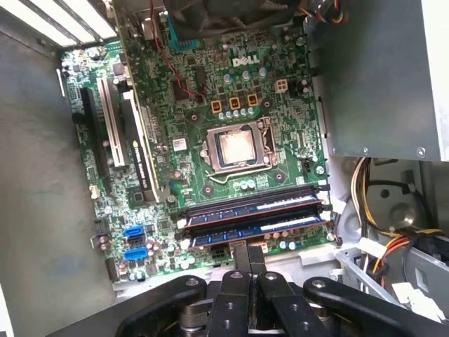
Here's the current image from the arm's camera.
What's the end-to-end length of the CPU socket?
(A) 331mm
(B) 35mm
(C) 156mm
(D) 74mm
(D) 74mm
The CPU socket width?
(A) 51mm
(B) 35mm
(A) 51mm
